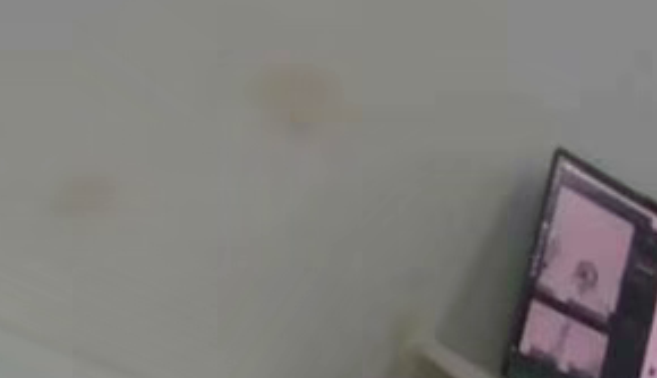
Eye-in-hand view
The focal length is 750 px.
Tell me the distance between the camera and the point at (30, 179). Give it in centimeters. Round it.

It's roughly 69 cm from the lens.

Quick check: how far is the point at (16, 238) from the point at (21, 311) (centimeters)? Round it.

Looks like 7 cm.

I'd like to know the distance between the point at (30, 179) and the point at (7, 198). Give it in centimeters. Round it.

3 cm or so.

What's the distance to the point at (538, 211) from the camera position (centimeters)? Round it.

About 85 cm from the camera.

does the point at (608, 89) exceed 60 cm in distance from the camera

Yes

What distance is there between the point at (608, 89) and the point at (23, 16) (centimeters)? Round it.

That's roughly 65 cm.

